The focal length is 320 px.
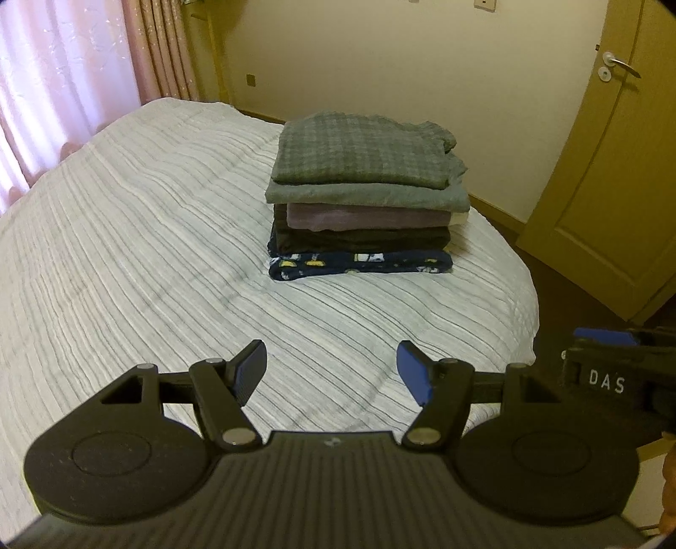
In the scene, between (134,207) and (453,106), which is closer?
(134,207)

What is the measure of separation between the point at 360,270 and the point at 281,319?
5.78 inches

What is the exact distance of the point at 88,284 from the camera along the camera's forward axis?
0.47m

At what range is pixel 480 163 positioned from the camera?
1268mm

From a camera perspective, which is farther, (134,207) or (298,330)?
(134,207)

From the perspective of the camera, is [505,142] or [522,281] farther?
[505,142]

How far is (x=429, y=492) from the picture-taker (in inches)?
1.69

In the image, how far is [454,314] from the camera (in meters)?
0.45

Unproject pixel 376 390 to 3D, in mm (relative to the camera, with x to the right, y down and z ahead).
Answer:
(51, 153, 376)

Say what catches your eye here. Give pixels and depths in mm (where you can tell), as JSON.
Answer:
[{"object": "curtain", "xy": [55, 84]}, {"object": "bed cover", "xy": [169, 236], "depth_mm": 533}, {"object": "door", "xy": [613, 169]}]

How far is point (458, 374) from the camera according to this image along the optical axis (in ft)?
0.30

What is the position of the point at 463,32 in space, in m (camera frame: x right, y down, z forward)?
(0.501, -0.932, 0.890)

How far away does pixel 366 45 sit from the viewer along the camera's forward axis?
1.17 metres

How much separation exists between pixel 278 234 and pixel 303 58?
56.44 inches

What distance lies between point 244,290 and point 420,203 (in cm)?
28.8

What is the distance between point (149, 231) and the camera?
1.787 ft

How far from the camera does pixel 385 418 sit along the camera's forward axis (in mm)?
348

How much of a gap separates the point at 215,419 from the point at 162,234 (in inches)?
22.65
